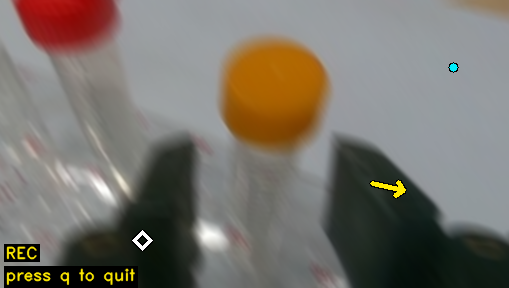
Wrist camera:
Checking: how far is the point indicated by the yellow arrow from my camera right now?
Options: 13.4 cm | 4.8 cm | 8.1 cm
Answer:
8.1 cm
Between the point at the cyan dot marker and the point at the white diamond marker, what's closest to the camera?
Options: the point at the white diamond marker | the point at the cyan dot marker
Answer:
the point at the white diamond marker
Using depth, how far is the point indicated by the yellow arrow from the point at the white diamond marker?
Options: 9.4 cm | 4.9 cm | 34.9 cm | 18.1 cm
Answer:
4.9 cm
